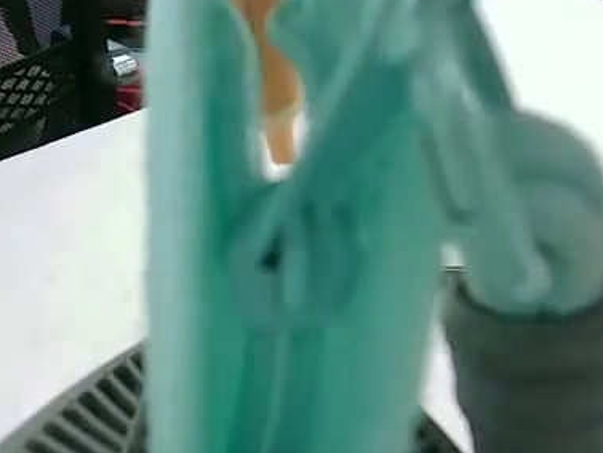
<question>The surface at (8,327) — depth? Reply in plain English.</question>
<answer>From where the picture was taken, the surface at (8,327) is about 358 millimeters away.</answer>
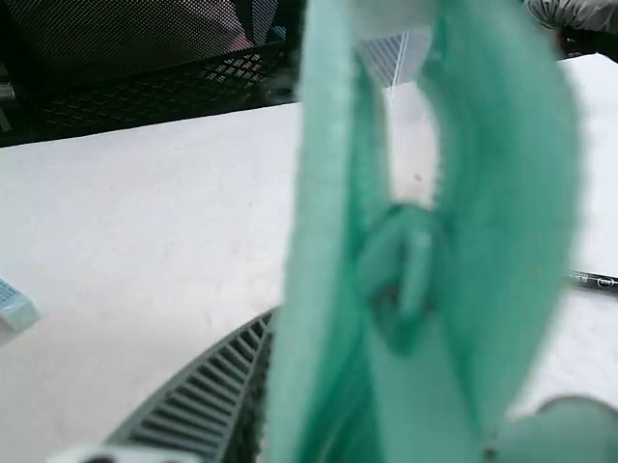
<question>The surface at (55,187) — depth? Reply in plain English.</question>
<answer>From where the picture was taken, the surface at (55,187) is about 354 millimeters away.</answer>
